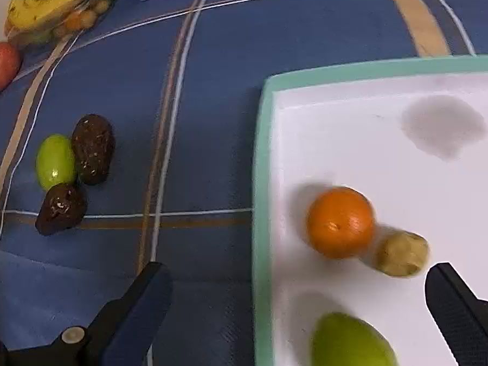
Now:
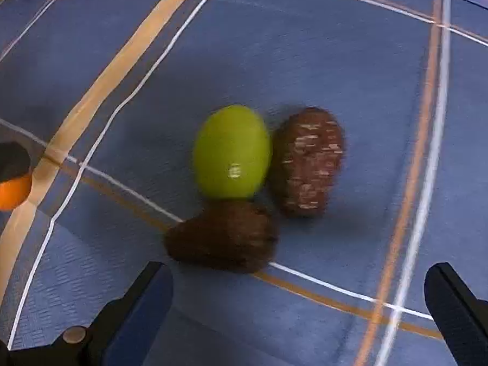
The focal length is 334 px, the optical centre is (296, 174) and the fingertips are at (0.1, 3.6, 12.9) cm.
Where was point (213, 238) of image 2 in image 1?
[47, 211]
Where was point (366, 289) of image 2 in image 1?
[138, 210]
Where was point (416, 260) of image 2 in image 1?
[166, 179]
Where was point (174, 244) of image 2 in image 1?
[39, 228]
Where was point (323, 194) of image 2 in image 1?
[99, 163]
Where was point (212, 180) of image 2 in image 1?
[46, 182]
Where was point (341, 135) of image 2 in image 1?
[103, 124]
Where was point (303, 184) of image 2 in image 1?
[84, 162]
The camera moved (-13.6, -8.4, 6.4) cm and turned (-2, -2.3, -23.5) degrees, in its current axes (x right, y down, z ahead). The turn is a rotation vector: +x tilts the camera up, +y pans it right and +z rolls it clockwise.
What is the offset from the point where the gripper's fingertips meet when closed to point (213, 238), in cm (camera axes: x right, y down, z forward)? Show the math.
Same point in image 1: (47, 211)
Lens distortion: too large to triangulate
Depth by eye ≈ 14.2 cm
Right of the camera = (x − centre x) × depth / focal length = (213 − 296) × 14.2 / 334 = -3.5 cm
Down from the camera = (y − centre y) × depth / focal length = (238 − 174) × 14.2 / 334 = 2.7 cm
From the fingertips = (right, down, depth) − fingertips = (-3.5, 2.7, 14.2) − (0.1, 3.6, 12.9) = (-3.6, -0.9, 1.3) cm
Would the fingertips close on that exact spot? maybe
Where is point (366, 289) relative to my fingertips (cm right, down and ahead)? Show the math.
Same point in image 1: (138, 210)
Lens distortion: too large to triangulate
Depth by eye ≈ 15.4 cm
Right of the camera ≈ 3.4 cm
Down from the camera ≈ 5.7 cm
From the fingertips = (right, down, depth) − fingertips = (3.4, 5.7, 15.4) − (0.1, 3.6, 12.9) = (3.3, 2.1, 2.5) cm
Would the fingertips close on that exact spot? no
